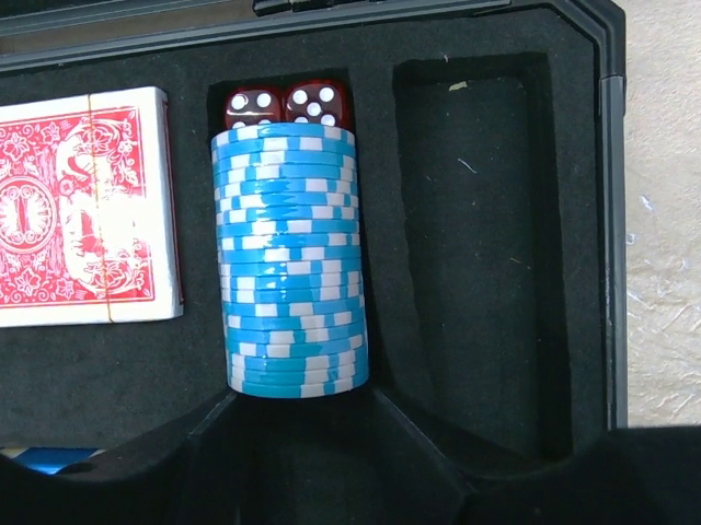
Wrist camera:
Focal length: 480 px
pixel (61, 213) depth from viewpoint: 13.0 centimeters
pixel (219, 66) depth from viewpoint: 13.1 centimeters
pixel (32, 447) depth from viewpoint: 14.1 centimeters
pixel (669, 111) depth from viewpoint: 17.3 centimeters
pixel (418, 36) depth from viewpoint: 12.7 centimeters
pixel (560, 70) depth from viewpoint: 12.5 centimeters
